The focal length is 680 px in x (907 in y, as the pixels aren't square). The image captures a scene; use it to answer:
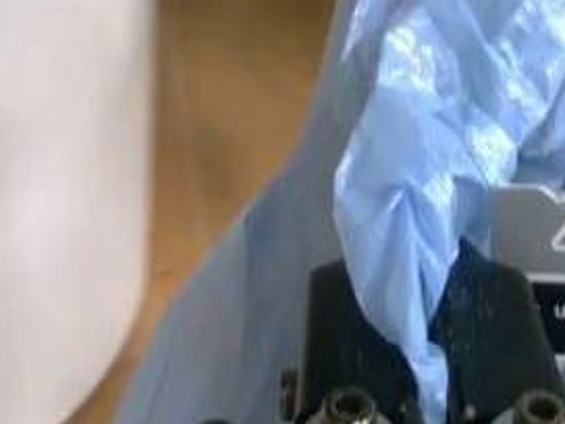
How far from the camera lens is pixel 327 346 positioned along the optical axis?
0.344 feet

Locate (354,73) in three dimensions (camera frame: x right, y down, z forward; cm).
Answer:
(1.4, -1.9, 12.5)

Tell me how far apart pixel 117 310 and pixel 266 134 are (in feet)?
0.845

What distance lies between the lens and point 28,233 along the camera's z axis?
37.2cm

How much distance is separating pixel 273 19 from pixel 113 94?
1.460ft

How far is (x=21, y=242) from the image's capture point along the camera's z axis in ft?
1.219

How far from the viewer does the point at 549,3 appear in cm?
12.0

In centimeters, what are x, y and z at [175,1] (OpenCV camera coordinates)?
(-12.1, -18.4, 80.4)

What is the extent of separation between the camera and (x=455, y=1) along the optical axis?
0.387 ft

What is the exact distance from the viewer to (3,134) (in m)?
0.331

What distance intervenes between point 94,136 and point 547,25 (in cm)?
30.6

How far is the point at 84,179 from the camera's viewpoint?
0.390 metres

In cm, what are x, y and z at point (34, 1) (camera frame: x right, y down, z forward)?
(-10.9, -7.0, 31.2)

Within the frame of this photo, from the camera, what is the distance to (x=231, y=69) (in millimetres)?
747

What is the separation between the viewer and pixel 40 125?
346 millimetres

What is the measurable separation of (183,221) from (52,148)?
25.5 centimetres
